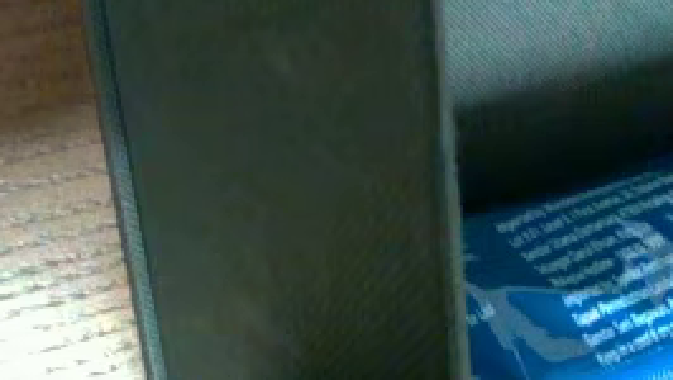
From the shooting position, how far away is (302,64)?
0.268 ft

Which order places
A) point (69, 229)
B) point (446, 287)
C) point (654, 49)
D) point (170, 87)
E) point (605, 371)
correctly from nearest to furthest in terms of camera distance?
point (446, 287) → point (170, 87) → point (69, 229) → point (605, 371) → point (654, 49)

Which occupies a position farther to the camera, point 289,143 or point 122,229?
point 122,229

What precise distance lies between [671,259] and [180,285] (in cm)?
9.1

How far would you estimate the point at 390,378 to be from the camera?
8.3 centimetres

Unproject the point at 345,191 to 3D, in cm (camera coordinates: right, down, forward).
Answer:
(0.1, 0.0, 8.1)

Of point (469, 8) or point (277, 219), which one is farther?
point (469, 8)

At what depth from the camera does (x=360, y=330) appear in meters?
0.085

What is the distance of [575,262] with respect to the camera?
0.154m

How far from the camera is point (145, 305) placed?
0.133 meters

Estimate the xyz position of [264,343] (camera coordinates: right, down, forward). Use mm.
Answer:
(-9, 19, 102)

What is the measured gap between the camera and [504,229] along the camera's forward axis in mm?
158

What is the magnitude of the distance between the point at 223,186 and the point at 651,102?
0.122 meters

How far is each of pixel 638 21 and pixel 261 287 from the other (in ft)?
0.396

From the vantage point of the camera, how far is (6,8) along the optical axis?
11.3 cm

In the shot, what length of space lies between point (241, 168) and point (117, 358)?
0.185 feet

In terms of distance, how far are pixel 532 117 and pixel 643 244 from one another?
3.3 centimetres

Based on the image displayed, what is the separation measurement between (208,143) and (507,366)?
0.067 m

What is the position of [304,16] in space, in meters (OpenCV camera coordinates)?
(-0.003, -0.017, 0.079)

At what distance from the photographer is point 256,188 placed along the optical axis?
94 millimetres

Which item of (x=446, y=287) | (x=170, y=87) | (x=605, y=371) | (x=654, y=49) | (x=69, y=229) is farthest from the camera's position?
(x=654, y=49)

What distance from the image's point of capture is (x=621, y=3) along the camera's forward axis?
180 millimetres
